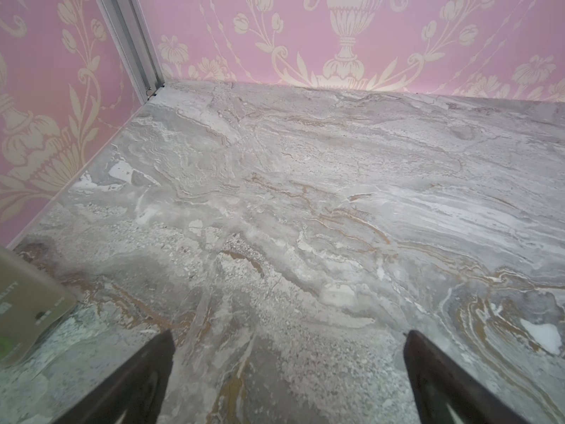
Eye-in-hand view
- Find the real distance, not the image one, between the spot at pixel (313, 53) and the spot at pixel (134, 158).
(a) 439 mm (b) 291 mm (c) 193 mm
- b
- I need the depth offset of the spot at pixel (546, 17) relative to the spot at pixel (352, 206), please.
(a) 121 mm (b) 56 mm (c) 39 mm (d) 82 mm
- d
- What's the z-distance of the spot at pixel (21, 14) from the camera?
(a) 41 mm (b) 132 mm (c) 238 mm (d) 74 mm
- c
